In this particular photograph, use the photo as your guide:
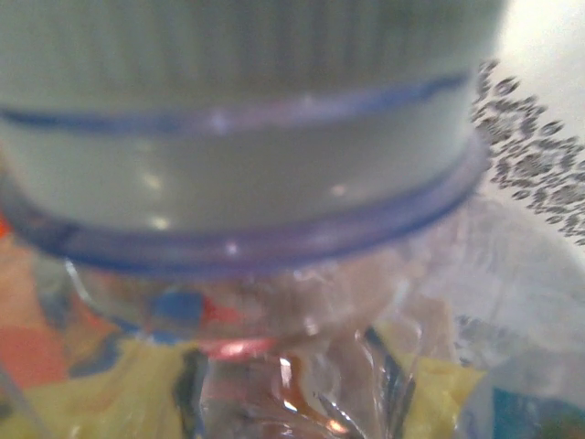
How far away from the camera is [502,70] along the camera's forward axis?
9.56 inches

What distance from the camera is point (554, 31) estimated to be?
0.718ft

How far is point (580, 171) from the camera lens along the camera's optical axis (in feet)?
1.008

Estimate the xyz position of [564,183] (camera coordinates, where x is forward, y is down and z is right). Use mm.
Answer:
(321, -35, 251)

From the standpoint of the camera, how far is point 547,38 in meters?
0.222

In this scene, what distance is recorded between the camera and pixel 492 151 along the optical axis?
302 mm

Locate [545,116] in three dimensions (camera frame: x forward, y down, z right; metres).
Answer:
(0.267, -0.080, 0.195)

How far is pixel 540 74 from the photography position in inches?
9.52

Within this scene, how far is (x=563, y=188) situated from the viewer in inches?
12.85

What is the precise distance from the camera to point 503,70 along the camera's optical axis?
24.3 centimetres

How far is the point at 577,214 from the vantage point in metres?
0.352
